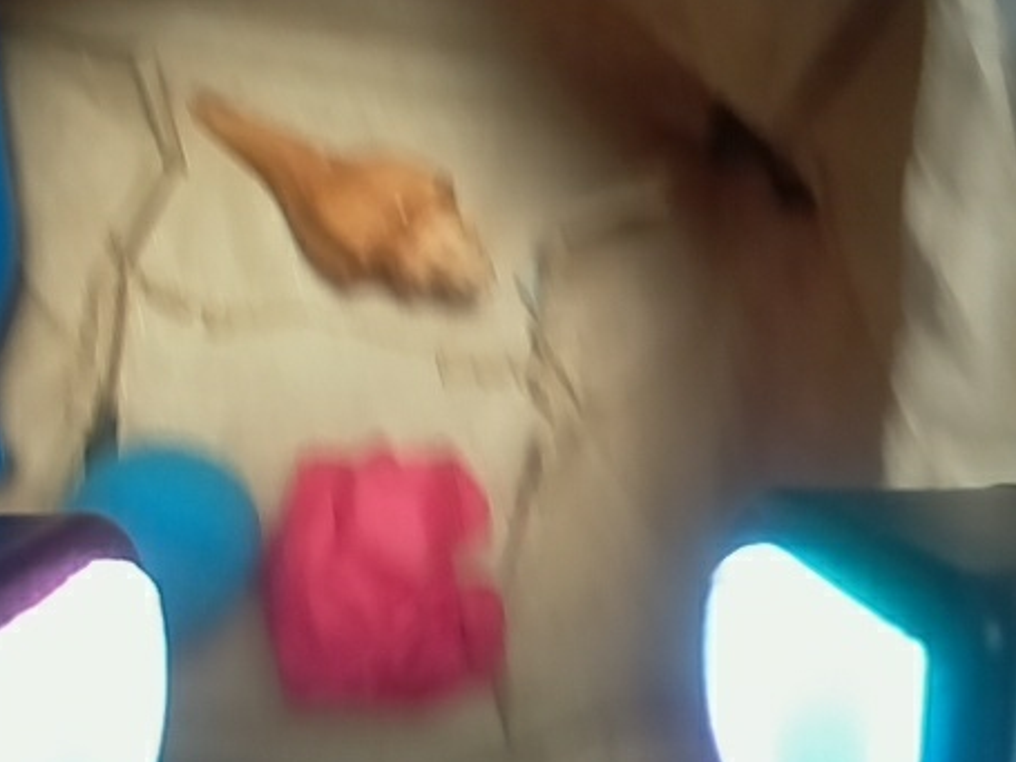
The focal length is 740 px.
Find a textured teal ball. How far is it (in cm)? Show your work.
Position in the image: (188, 515)
Edge pixels: (122, 452), (238, 599)
Size in pixels = sqrt((238 - 122)**2 + (599 - 452)**2) = 187 px
Actual size ~ 3.8 cm
Depth = focal length * actual size / size in pixels = 740 * 3.8 / 187 = 15.0 cm
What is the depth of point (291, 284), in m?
0.185
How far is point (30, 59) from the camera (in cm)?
18.0
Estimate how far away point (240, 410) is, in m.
0.176
